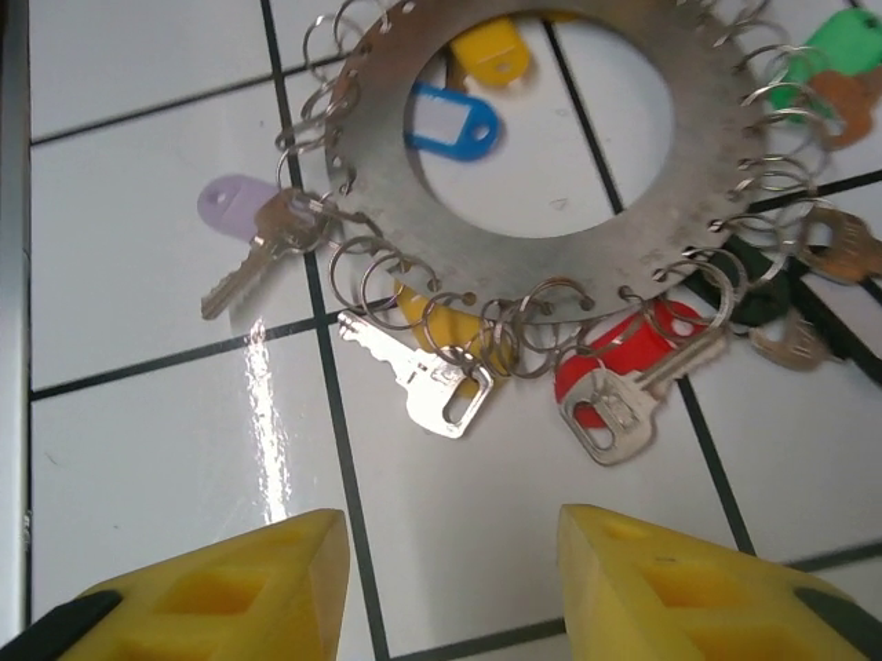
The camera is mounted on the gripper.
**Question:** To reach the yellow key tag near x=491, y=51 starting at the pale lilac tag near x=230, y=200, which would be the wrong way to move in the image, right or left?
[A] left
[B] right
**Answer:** [A]

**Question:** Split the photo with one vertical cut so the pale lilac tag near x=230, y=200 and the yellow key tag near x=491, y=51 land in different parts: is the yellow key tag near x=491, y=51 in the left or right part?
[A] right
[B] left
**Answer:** [A]

